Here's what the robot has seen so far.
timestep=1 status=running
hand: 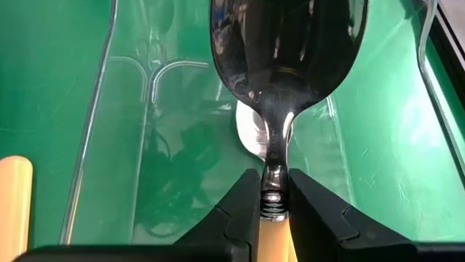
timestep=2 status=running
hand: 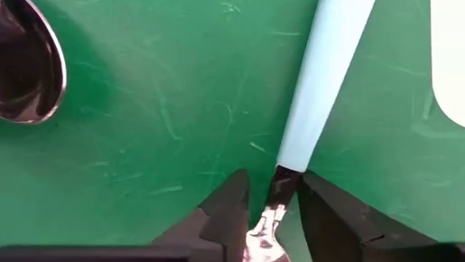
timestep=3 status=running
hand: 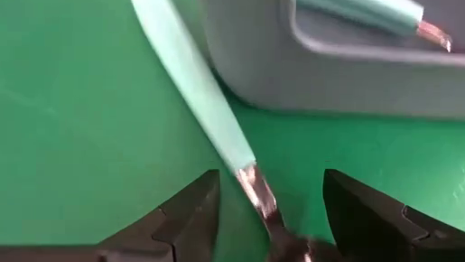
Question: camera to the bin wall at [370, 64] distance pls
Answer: 8.9 centimetres

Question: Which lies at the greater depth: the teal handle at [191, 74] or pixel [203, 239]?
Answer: the teal handle at [191, 74]

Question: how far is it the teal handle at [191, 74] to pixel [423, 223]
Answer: 9.5 centimetres

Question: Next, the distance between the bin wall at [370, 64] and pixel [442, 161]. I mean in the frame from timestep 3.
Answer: 7.0 centimetres

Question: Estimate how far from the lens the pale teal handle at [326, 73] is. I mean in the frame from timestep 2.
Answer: 9.4 centimetres

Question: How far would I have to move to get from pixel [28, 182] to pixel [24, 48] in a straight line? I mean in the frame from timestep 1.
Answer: 10.4 centimetres

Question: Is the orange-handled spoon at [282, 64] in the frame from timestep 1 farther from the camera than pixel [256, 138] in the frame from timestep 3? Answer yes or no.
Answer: no

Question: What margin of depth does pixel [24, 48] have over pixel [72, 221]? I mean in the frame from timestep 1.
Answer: 4.6 centimetres

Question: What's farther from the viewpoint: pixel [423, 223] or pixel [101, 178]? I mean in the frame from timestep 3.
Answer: pixel [101, 178]

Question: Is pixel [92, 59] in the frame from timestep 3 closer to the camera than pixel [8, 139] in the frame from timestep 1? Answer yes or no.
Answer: yes

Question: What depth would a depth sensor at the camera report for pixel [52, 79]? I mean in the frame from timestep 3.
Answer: 13.4 centimetres

